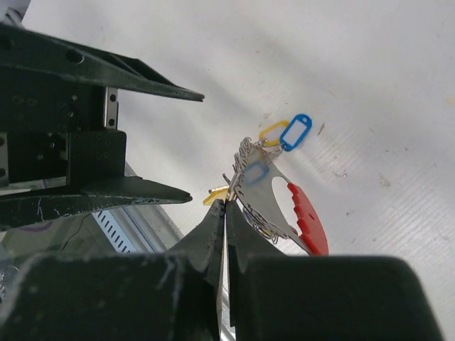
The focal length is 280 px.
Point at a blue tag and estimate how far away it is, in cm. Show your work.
Position in the image: (299, 127)
Opposite edges: (283, 148), (308, 115)
Size in pixels = √((308 - 283)² + (148 - 115)²) = 41 px
Real size ≈ 4.7 cm
Depth = focal length · real size / size in pixels = 280 · 4.7 / 41 = 32.1 cm
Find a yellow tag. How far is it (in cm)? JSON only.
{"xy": [272, 134], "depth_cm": 33.8}
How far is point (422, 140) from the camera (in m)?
0.270
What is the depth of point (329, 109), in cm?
30.9
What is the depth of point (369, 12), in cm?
29.0
